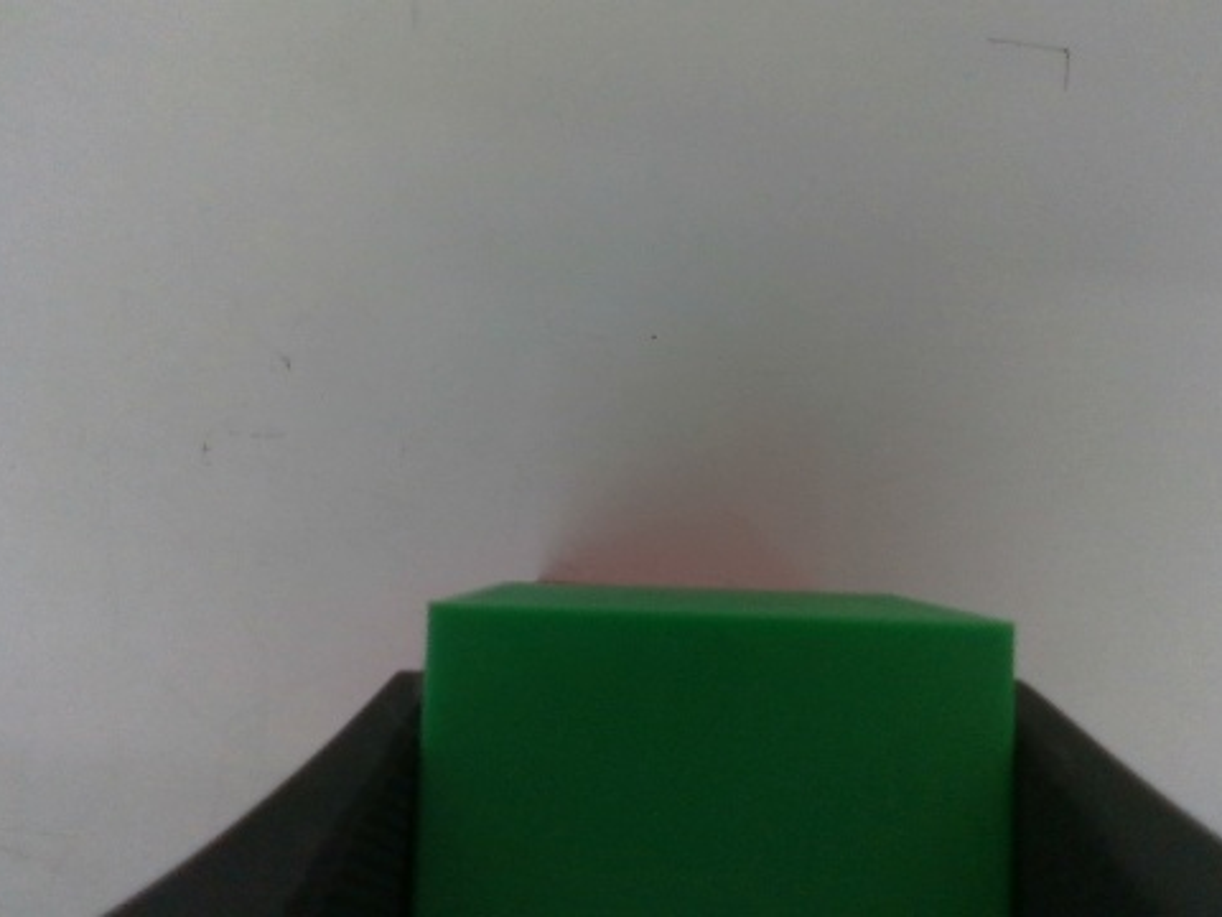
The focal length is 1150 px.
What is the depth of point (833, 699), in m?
0.104
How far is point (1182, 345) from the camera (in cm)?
20.8
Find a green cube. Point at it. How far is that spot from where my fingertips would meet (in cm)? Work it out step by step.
Where the fingertips would meet: pixel (701, 763), depth ≈ 11.9 cm
Green cube: pixel (714, 752), depth ≈ 10.3 cm
Ahead = object depth - fingertip depth = 10.3 - 11.9 = -1.6 cm
Right of the fingertips ≈ 0.0 cm
Down from the fingertips ≈ -0.5 cm
Distance = sqrt(ahead^2 + right^2 + down^2) = sqrt((-1.6)^2 + 0.0^2 + (-0.5)^2) = 1.7 cm
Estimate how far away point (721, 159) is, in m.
0.202
